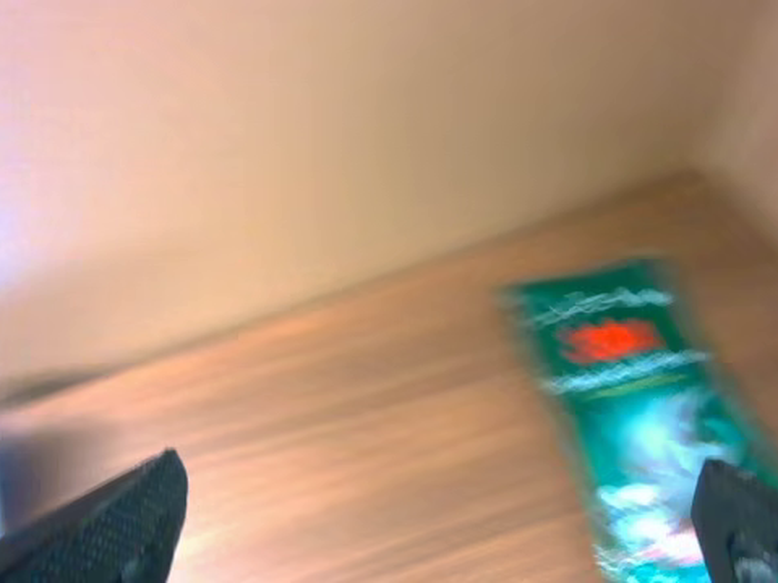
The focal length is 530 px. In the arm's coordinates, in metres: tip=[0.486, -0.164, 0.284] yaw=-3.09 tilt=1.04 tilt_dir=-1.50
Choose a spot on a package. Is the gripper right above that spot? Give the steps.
Package: at (652, 418)
Where the gripper would land: below the image
Error right in the image ≈ 0.148 m
Error up in the image ≈ 0.124 m
Image right, in the arm's axes = (cos(yaw), sin(yaw)) = (cos(-3.09), sin(-3.09)) = (-0.999, -0.052)
Image up, in the arm's axes = (-sin(yaw), cos(yaw)) = (0.052, -0.999)
Move = error right · image right + error up · image up = 0.148 · (-0.999, -0.052) + 0.124 · (0.052, -0.999) = (-0.141, -0.132) m
Goal = tip + move = (0.486, -0.164) + (-0.141, -0.132) = (0.345, -0.296) m
Distance to move = √((-0.141)² + (-0.132)²) = 0.193 m
Lined up (within 0.02 m)? 0.193 ≥ 0.02, so no
